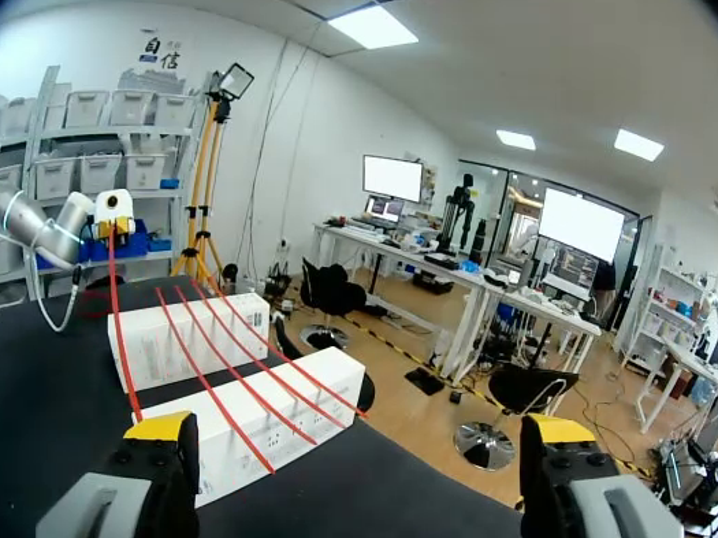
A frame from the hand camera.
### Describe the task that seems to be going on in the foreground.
handling thin red strips laid across white boxes

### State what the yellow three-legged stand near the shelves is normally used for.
holding up a work light

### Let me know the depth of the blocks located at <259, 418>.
About 23.5 centimetres.

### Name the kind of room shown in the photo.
a robotics lab or workshop

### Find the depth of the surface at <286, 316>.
About 229.0 centimetres.

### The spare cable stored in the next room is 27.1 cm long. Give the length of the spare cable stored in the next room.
27.1 cm

